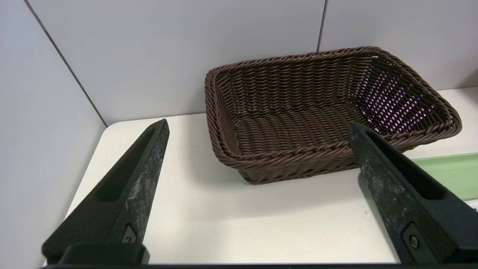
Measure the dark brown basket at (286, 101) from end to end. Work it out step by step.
Physical span ≈ 29.5 cm
Edge pixels: (208, 128), (439, 95)
Span in the image = √((439 − 208)² + (128 − 95)²) = 233 px
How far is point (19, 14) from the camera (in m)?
0.301
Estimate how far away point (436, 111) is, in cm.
29.8
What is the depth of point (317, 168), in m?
0.331
